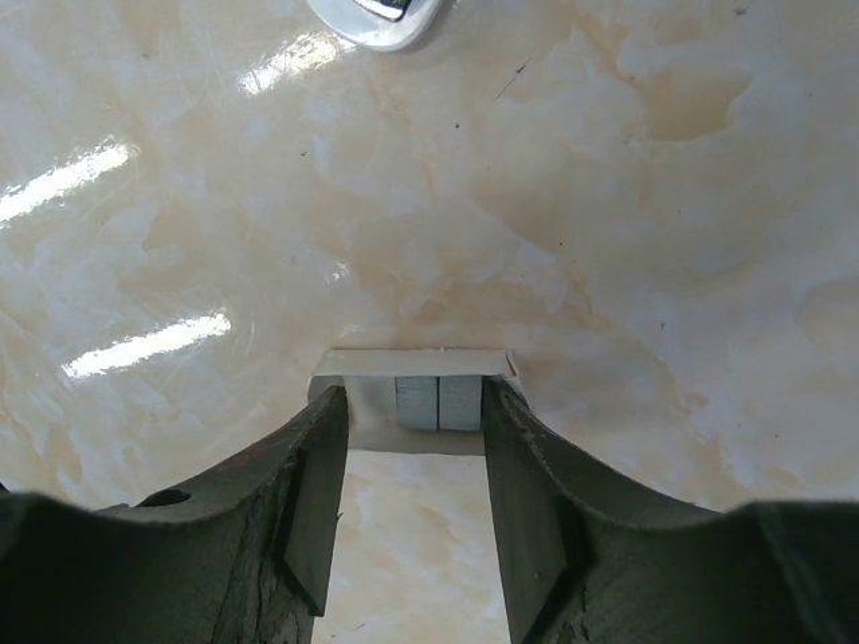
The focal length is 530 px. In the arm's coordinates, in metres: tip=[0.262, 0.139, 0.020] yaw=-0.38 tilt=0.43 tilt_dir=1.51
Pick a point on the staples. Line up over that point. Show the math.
Staples: pixel (439, 403)
Going straight down, the gripper lands at: (416, 397)
Error right in the image ≈ 0.007 m
Error up in the image ≈ -0.001 m
Image right, in the arm's axes = (cos(yaw), sin(yaw)) = (cos(-0.38), sin(-0.38)) = (0.929, -0.371)
Image up, in the arm's axes = (-sin(yaw), cos(yaw)) = (0.371, 0.929)
Move = error right · image right + error up · image up = 0.007 · (0.929, -0.371) + (-0.001) · (0.371, 0.929) = (0.006, -0.004) m
New position = tip + move = (0.262, 0.139) + (0.006, -0.004) = (0.268, 0.135) m
Distance to move = √(0.006² + (-0.004)²) = 0.007 m
Already lined up (within 0.02 m)? 0.007 < 0.02, so yes
